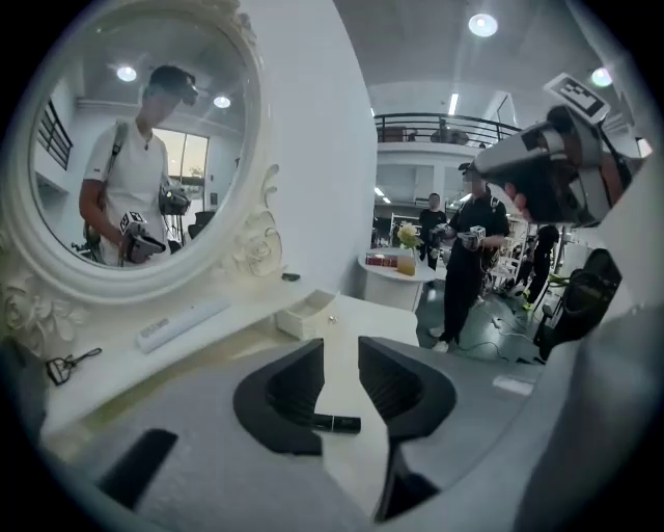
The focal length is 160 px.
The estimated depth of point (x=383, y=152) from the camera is 287 cm.
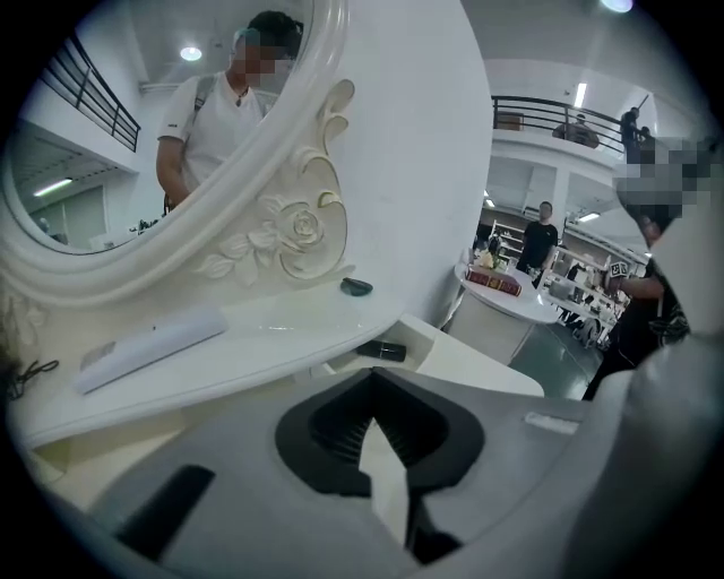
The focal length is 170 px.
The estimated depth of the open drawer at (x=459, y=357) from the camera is 29 cm.
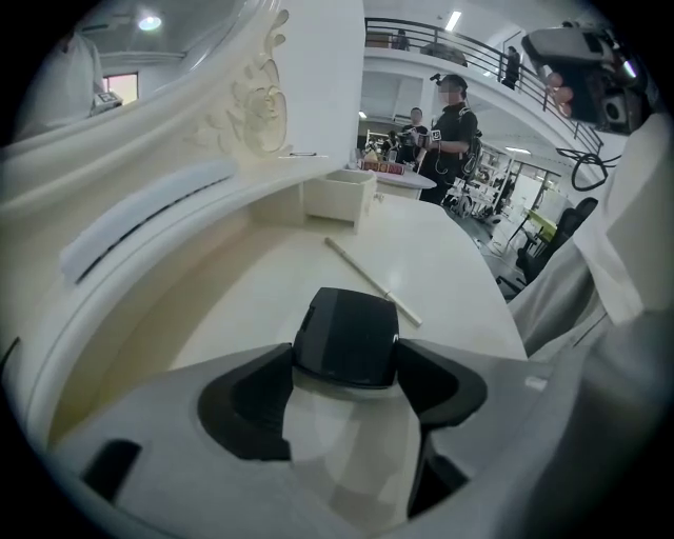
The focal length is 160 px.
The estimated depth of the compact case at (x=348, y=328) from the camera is 11 cm.
